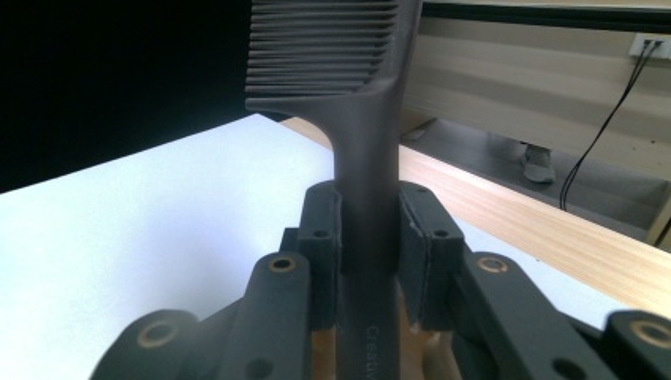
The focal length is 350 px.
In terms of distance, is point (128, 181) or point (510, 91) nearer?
point (128, 181)

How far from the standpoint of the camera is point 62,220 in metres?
0.31

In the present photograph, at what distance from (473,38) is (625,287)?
4.276 feet

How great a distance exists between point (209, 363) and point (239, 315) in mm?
10

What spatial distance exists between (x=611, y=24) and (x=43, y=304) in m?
1.00

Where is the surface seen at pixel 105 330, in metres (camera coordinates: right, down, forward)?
(-0.140, 0.086, 0.208)

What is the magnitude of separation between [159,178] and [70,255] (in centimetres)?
11.7

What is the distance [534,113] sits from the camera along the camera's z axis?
4.114 feet

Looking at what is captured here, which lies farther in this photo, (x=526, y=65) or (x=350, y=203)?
(x=526, y=65)

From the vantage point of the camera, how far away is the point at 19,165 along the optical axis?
0.40m

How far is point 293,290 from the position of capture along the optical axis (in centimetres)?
6.0

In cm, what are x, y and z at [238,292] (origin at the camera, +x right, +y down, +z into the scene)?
(-6.4, 6.8, 22.6)

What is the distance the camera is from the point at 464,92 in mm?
1442

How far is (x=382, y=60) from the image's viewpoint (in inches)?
3.36

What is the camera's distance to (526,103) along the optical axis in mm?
1263

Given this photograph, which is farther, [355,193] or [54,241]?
[54,241]

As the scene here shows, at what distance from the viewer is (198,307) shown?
8.56 inches

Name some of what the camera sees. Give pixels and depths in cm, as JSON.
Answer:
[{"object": "black comb", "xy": [348, 102], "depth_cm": 8.5}]
